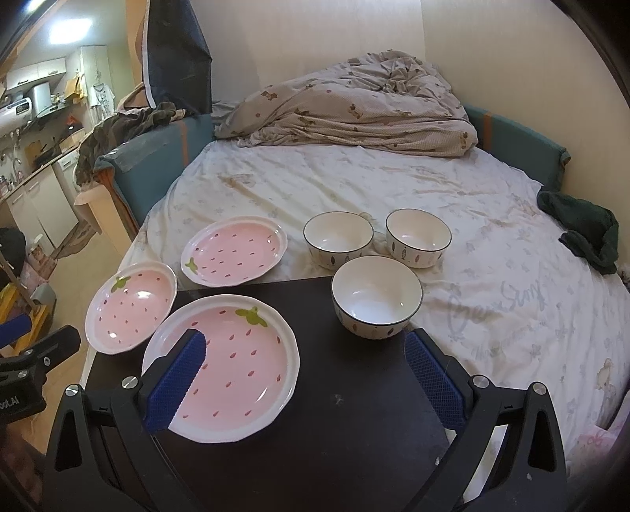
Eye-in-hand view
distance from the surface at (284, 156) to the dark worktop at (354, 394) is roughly 82.6 cm
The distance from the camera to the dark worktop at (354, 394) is 24.1 cm.
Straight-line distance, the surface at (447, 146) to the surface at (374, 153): 30.6 cm.
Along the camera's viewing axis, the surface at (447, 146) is 74.1 cm out.
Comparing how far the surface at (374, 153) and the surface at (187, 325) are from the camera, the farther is the surface at (374, 153).
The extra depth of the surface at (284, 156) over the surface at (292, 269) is 44.5 cm.
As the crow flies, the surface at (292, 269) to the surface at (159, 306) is 23.3 cm.
